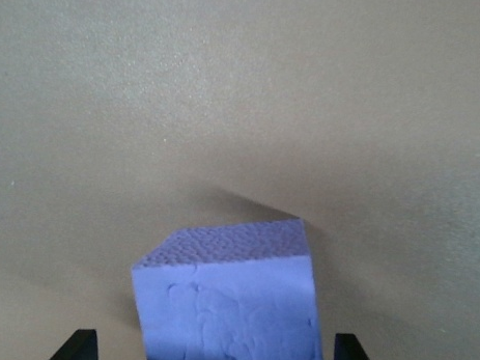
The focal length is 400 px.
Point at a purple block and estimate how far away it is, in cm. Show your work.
Location: (225, 293)
Opposite edges: (144, 344), (317, 323)
Apparent size = sqrt((317 - 144)^2 + (344 - 323)^2) = 174 px
Physical size ≈ 5.8 cm
Distance from the camera = focal length * physical size / apparent size = 400 * 5.8 / 174 = 13.3 cm
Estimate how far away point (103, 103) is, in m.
0.18
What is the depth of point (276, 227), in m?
0.17
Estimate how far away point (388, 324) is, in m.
0.19
